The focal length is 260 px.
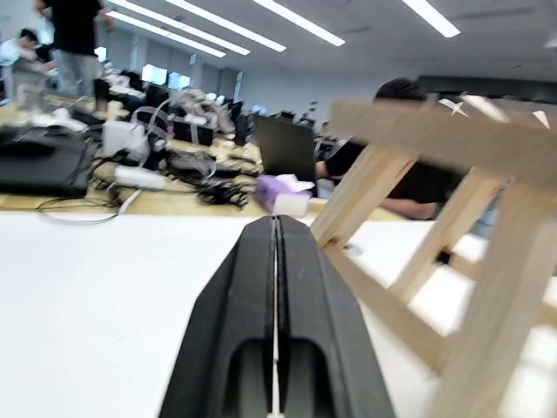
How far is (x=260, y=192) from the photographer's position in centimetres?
68.7

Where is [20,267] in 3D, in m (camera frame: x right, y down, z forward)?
(-0.254, 0.052, 0.259)

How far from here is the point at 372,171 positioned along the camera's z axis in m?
0.199

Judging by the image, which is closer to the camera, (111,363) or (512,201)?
(512,201)

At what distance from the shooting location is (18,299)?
0.743ft

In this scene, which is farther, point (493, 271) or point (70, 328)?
point (70, 328)

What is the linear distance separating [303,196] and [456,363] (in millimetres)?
519

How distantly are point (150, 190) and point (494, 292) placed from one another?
22.80 inches

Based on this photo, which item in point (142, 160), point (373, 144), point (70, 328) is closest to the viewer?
point (373, 144)

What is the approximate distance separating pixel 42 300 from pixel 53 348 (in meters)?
0.060

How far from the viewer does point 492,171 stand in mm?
120

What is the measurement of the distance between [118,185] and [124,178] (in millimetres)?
18

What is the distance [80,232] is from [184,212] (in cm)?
18.7

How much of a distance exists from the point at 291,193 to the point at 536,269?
52.3 cm

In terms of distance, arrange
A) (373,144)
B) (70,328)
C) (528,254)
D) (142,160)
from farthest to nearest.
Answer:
(142,160), (70,328), (373,144), (528,254)

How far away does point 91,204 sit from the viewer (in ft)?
1.399

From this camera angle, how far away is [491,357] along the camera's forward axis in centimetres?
12.2

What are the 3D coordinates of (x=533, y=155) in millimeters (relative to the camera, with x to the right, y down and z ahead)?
(107, -25, 108)

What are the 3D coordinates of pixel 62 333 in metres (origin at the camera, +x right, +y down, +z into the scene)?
(-0.171, 0.094, 0.211)

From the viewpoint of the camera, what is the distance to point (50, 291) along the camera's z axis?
24.4cm

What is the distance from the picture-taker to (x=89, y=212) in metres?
0.400

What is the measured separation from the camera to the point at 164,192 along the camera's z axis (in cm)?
58.1

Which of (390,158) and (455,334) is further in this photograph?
(390,158)
